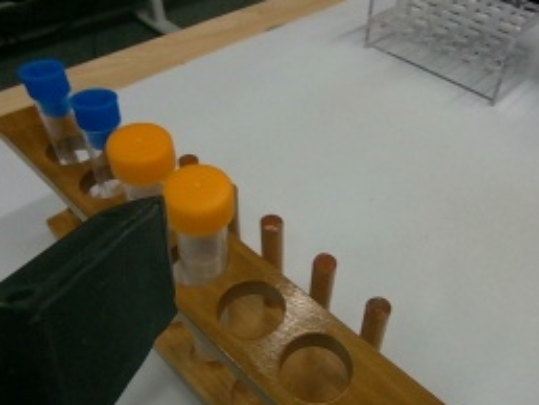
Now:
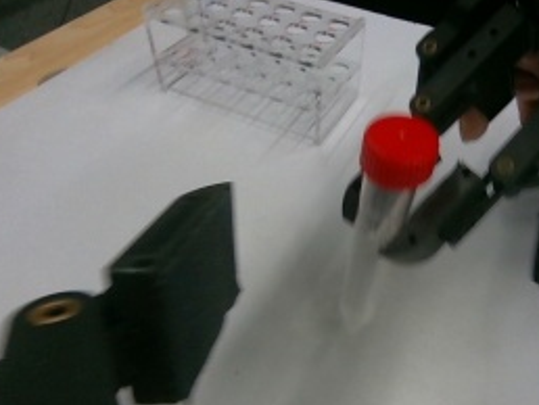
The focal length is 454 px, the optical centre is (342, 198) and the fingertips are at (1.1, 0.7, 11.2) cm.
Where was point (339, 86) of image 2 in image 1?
[517, 61]
